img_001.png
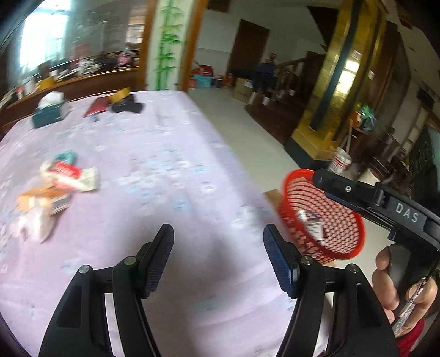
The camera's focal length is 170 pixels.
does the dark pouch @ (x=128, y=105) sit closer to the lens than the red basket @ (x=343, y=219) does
no
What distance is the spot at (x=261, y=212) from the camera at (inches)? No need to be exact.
10
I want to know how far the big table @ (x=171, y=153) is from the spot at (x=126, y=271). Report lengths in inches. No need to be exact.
11
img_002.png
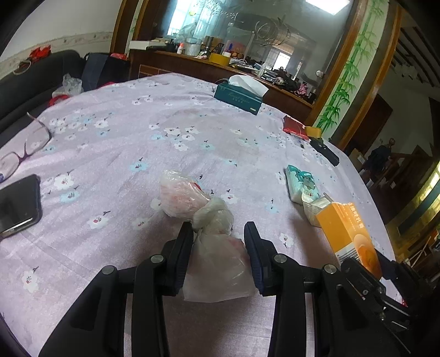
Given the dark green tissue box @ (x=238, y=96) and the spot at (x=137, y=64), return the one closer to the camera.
dark green tissue box @ (x=238, y=96)
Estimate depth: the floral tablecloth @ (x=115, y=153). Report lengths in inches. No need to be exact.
8
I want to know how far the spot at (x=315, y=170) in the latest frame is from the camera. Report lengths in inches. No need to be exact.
14
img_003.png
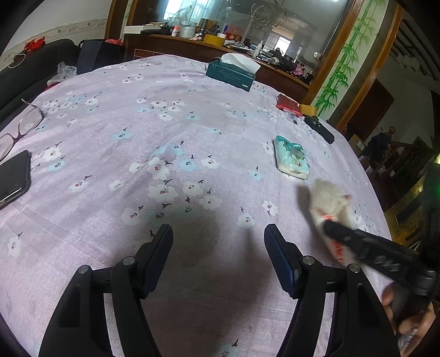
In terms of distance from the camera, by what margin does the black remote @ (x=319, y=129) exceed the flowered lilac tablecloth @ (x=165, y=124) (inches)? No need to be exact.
8
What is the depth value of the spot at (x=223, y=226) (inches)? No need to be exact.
6
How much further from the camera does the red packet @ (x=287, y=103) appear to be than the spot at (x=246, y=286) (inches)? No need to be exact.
14
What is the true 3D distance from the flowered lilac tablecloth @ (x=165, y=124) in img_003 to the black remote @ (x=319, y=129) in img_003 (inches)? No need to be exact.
17
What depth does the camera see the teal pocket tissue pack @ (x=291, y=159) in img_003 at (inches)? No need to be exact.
9
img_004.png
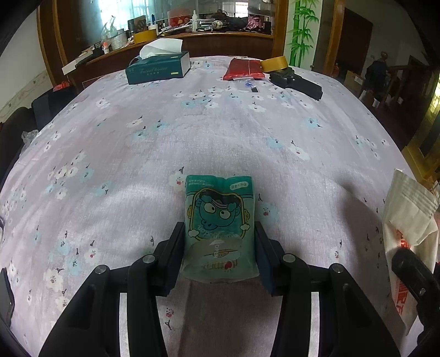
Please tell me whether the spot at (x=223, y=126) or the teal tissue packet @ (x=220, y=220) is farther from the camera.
spot at (x=223, y=126)
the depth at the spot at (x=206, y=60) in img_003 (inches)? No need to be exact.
27
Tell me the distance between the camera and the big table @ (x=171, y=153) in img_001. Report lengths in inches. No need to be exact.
13
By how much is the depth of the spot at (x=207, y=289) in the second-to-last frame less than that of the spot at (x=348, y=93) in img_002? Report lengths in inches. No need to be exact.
23
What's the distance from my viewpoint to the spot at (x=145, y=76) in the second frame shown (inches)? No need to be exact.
34
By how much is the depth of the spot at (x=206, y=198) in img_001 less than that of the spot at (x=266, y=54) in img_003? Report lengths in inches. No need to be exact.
15
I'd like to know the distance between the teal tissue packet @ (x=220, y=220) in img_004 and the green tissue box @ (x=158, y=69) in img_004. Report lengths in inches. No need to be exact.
14
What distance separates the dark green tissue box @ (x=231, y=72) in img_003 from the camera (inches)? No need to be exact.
17
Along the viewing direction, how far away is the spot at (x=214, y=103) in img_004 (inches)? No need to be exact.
9
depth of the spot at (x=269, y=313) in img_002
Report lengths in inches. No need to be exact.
5
